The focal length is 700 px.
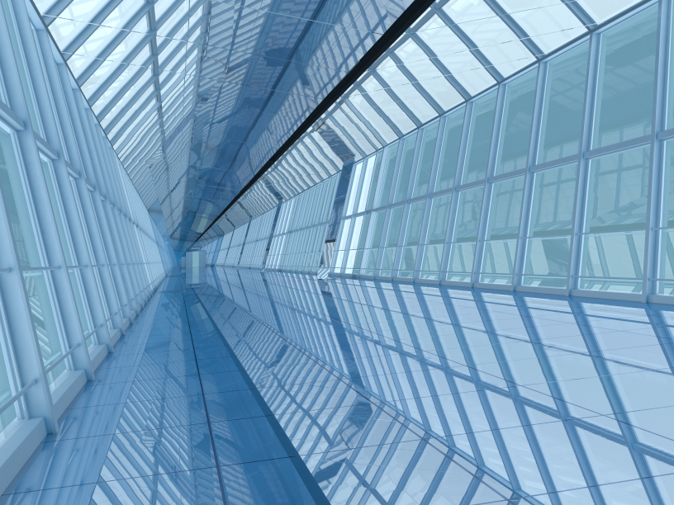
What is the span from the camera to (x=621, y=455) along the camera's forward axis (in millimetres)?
3456

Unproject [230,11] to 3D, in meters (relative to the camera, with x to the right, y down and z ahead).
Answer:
(-1.37, -2.97, 8.54)

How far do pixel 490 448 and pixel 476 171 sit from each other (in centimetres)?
3399

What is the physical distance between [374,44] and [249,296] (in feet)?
32.5

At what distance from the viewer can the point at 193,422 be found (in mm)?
4727

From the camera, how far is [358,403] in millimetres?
4930

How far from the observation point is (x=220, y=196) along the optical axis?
1327 inches

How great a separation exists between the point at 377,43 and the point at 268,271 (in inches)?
1407

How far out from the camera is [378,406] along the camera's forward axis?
4791mm

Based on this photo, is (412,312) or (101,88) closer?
(412,312)

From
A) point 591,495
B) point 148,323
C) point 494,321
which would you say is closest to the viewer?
point 591,495

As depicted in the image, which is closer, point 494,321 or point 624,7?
point 494,321

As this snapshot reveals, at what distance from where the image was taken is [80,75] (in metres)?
13.1

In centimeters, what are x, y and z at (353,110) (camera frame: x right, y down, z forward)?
(34, -287, 1463)

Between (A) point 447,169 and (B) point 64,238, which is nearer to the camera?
(B) point 64,238

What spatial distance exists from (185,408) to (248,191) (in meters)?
26.2

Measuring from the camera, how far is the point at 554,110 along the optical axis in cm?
3955

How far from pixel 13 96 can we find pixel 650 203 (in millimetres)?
8328

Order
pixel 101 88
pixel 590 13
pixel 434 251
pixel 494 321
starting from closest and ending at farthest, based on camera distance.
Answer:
pixel 494 321, pixel 590 13, pixel 101 88, pixel 434 251

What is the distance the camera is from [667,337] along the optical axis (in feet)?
22.3

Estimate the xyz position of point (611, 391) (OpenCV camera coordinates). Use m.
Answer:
(1.67, 0.80, 4.73)

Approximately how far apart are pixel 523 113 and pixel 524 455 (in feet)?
123

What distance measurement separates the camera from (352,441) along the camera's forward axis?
4005 millimetres
